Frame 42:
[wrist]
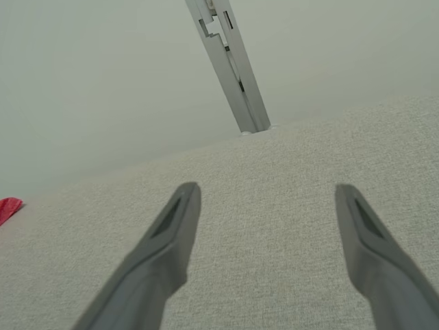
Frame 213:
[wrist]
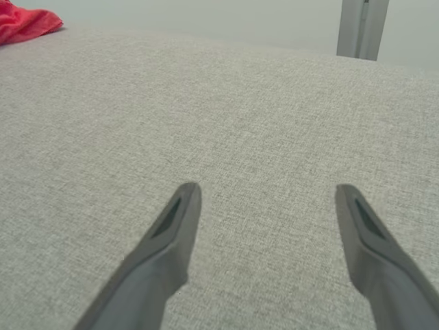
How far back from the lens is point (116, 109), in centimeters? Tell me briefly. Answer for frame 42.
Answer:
The camera's distance to point (116, 109) comes out to 83.5 centimetres.
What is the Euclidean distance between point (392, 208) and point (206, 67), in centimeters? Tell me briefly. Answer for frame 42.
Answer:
Between point (392, 208) and point (206, 67), the distance is 56.7 centimetres.
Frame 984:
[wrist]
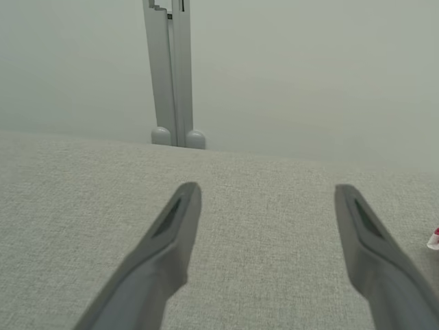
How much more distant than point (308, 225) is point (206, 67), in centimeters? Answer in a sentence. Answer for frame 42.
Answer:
Point (206, 67) is farther from the camera than point (308, 225) by 46.6 centimetres.
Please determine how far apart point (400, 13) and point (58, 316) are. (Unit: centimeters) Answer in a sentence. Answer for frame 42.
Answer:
The actual distance between point (400, 13) and point (58, 316) is close to 70.9 centimetres.
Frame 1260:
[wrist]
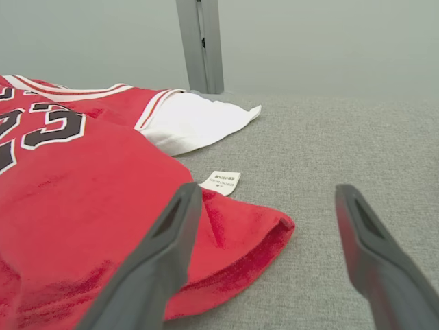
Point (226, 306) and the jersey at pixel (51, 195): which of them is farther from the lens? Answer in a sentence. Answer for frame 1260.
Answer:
When point (226, 306) and the jersey at pixel (51, 195) are compared by camera distance, the farther is the jersey at pixel (51, 195).
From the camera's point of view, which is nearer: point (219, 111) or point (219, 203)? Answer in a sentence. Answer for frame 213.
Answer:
Out of point (219, 111) and point (219, 203), closest to the camera is point (219, 203).
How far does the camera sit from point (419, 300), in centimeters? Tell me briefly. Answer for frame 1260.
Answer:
In camera coordinates, point (419, 300) has a depth of 6.4 centimetres.
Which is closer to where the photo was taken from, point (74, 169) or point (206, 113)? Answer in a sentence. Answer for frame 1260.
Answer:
Comparing point (74, 169) with point (206, 113), the nearer to the camera is point (74, 169).
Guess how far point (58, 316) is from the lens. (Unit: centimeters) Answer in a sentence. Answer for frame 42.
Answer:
By my estimate, point (58, 316) is 31.0 centimetres from the camera.
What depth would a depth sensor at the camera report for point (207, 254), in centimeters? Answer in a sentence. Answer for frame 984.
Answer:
The estimated depth of point (207, 254) from the camera is 25.8 centimetres.
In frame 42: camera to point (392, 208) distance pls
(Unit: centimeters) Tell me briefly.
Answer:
Along the camera's viewing axis, point (392, 208) is 25.1 centimetres out.
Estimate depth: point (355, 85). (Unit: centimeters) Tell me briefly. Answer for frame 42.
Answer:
Looking through the camera, point (355, 85) is about 69.6 centimetres away.
